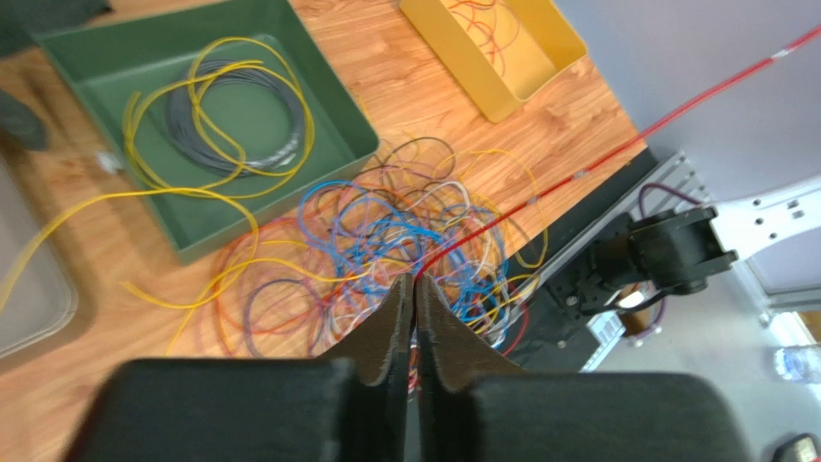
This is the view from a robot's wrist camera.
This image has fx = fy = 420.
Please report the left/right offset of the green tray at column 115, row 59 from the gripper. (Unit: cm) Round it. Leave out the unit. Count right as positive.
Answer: -26
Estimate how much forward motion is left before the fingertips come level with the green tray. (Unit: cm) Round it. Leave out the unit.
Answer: 25
